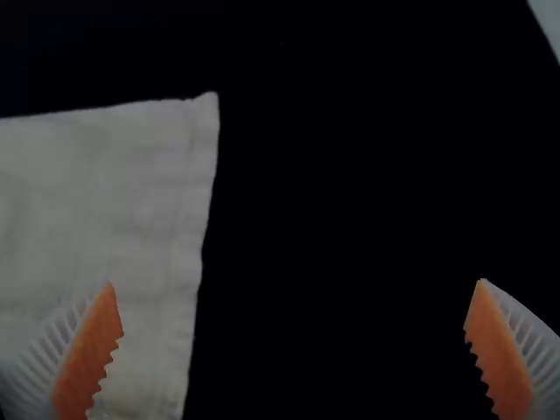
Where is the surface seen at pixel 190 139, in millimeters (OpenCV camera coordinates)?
(-65, -54, 319)

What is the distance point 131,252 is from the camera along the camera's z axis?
0.283 meters

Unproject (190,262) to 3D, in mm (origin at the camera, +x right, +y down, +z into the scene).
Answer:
(-56, 25, 278)

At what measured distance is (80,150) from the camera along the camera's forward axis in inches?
12.68

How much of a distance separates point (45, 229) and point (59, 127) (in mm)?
91

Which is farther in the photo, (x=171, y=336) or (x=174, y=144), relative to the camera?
(x=174, y=144)

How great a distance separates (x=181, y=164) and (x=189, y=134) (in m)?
0.024

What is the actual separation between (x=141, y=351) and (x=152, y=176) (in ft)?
0.384

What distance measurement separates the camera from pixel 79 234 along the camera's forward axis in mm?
291

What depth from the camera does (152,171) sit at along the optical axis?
310mm

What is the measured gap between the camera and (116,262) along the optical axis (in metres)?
0.280

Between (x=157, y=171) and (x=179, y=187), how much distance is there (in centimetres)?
2.2

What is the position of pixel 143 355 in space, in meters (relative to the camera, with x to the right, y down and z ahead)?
(-0.080, 0.076, 0.249)

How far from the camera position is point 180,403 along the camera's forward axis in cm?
23.0

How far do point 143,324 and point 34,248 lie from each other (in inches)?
3.98

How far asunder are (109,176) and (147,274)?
80mm

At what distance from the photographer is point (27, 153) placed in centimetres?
32.0

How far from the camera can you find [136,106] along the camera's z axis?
34.0 centimetres

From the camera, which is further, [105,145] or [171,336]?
[105,145]

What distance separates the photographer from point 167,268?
27.6 centimetres
